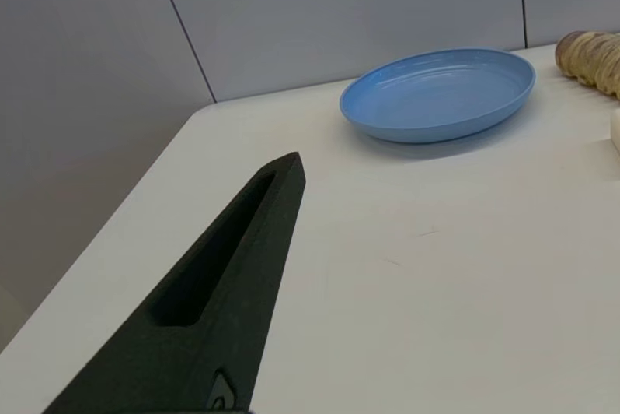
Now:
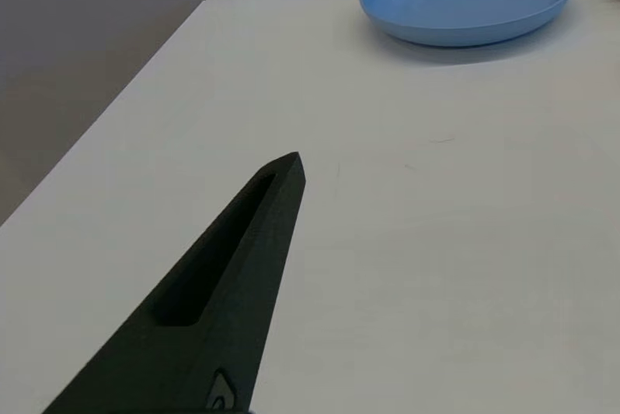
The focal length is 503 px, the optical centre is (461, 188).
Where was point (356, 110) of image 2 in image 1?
[341, 210]
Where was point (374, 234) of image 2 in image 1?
[364, 331]
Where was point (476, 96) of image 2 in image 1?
[452, 187]
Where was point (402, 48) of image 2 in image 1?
[382, 146]
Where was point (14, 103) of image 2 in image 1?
[8, 222]
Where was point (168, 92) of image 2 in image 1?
[163, 205]
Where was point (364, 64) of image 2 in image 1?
[347, 164]
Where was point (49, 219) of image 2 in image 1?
[48, 342]
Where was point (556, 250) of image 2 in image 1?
[535, 332]
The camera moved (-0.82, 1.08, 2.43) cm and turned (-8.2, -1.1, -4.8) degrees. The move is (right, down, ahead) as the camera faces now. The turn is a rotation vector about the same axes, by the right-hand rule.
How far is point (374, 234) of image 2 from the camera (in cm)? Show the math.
Same point in image 1: (364, 331)
Lens distortion: small
With the camera's turn undone = (364, 331) rotated by (8.2, 1.1, 4.8) degrees = (368, 248)
Disparity in y = 248 - 234 = 14 px
Pixels from centre = 248 - 188 = 60 px
Depth = (focal length · move down - pixels from centre · move ahead) / disparity = (503 · 1.08 - 60 · 2.43) / 14 = (543.24 - 145.8) / 14 = 397.44 / 14 = 28.4 cm
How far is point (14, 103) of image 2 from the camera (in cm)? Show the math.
Same point in image 1: (8, 222)
Lens distortion: too large to triangulate
Depth by eye ≈ 68.8 cm
